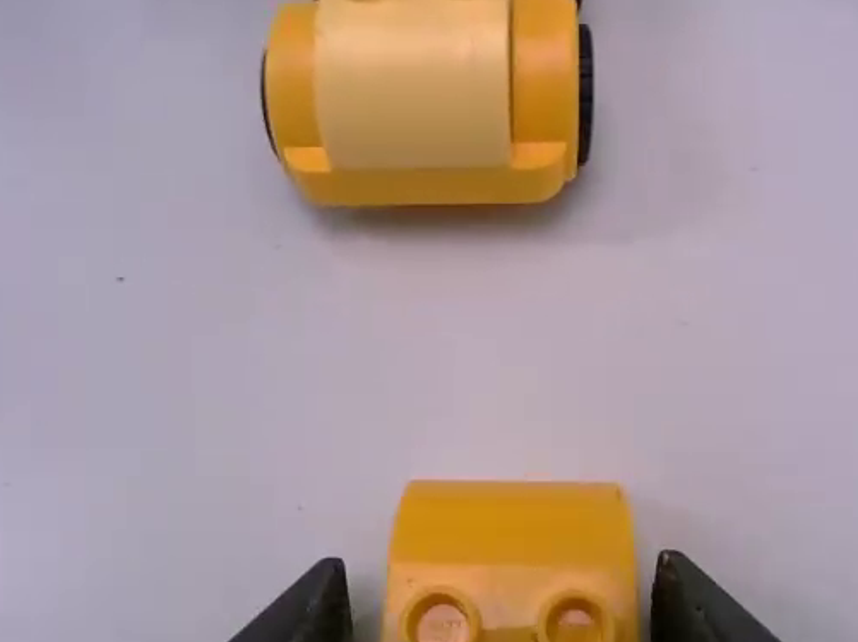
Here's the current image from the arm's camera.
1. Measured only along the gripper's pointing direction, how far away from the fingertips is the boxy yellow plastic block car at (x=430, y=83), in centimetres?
4.8 centimetres
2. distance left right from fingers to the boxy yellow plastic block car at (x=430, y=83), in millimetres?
12 millimetres left
